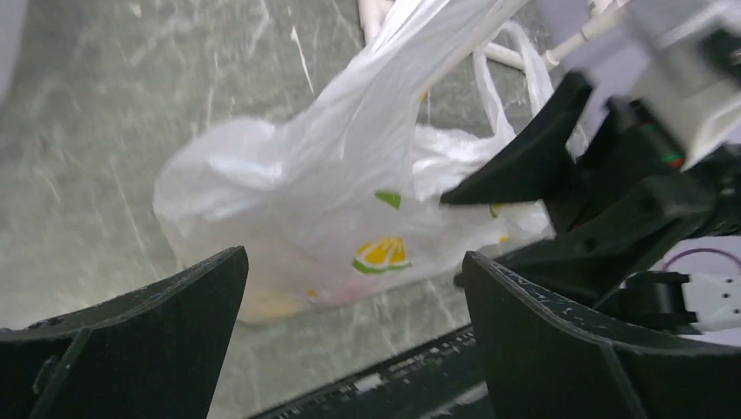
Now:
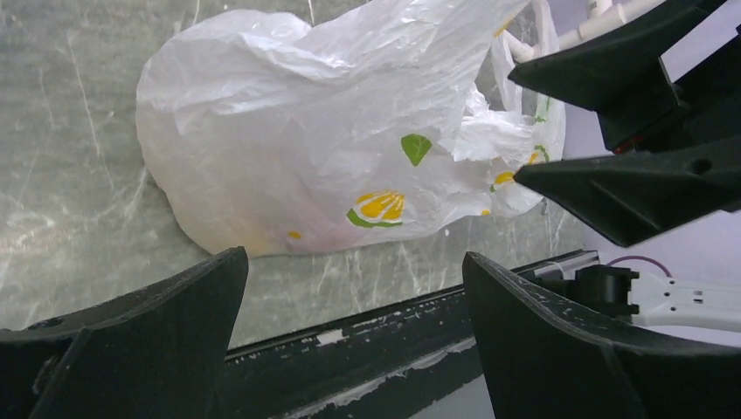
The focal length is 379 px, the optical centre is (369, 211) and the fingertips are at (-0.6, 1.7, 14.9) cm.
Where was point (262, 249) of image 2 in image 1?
[290, 310]
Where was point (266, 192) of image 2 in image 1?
[276, 264]
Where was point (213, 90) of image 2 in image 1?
[199, 201]
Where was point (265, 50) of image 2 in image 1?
[223, 172]
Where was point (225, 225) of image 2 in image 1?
[252, 299]
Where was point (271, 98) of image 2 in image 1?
[241, 201]
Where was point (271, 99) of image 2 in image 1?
[241, 202]
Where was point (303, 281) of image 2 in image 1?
[335, 332]
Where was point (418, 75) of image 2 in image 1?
[360, 154]
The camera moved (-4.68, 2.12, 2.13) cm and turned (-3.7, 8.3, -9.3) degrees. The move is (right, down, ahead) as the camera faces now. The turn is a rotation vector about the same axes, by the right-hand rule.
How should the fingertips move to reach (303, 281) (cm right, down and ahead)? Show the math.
In image 1: (335, 332)
Lens distortion: small
Without the rotation = (335, 332) rotated by (3.7, -8.3, 9.3) degrees = (262, 297)
Disparity in x = 262 - 303 = -41 px
Pixels from centre = 262 - 369 = -107 px
Depth = (focal length * move right - pixels from centre * move ahead) / disparity = (379 * (-4.68) - (-107) * 2.13) / (-41) = (-1773.72 - (-227.91)) / (-41) = -1545.81 / (-41) = 37.7 cm
Right of the camera = (x - centre x) * depth / focal length = (303 - 369) * 37.7 / 379 = -6.6 cm
Down from the camera = (y - centre y) * depth / focal length = (281 - 211) * 37.7 / 379 = 7.0 cm
Offset = (right, down, depth) - fingertips = (-6.6, 7.0, 37.7) - (-0.6, 1.7, 14.9) = (-6.0, 5.3, 22.8) cm
If I closed now, would that point be between the fingertips? no
